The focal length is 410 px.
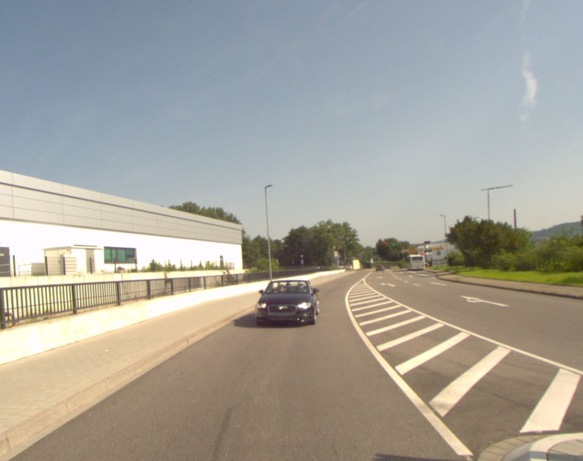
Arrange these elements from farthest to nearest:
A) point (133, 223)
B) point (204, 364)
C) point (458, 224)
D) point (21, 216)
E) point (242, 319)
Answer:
point (458, 224), point (133, 223), point (21, 216), point (242, 319), point (204, 364)

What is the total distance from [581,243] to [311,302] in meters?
33.0

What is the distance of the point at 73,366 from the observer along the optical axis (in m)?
6.87

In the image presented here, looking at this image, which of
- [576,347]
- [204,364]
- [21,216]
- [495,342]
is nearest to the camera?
[204,364]

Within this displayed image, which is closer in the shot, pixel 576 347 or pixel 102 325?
pixel 576 347

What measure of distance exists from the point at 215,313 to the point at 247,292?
11557 mm

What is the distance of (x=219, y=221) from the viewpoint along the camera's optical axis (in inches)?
2181

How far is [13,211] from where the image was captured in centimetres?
2452

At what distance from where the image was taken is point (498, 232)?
46393 millimetres

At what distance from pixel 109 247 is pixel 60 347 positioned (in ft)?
90.8

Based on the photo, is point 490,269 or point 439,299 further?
point 490,269

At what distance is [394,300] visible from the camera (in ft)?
63.2

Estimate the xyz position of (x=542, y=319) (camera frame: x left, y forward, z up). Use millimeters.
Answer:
(-6955, 12314, -2590)

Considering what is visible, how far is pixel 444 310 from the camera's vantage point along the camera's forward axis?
15080 mm

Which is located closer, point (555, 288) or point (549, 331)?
point (549, 331)

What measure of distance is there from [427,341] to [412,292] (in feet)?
48.1

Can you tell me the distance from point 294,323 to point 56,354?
7.08 m

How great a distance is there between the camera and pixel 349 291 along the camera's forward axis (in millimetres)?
25492

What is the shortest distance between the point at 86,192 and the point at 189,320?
22.3m

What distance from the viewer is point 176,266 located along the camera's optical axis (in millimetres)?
36170

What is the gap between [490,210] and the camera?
56183 millimetres

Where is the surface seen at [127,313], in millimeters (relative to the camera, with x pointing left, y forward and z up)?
(5042, 11784, -2519)

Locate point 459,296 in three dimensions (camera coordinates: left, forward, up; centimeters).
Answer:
(-771, 2010, -319)
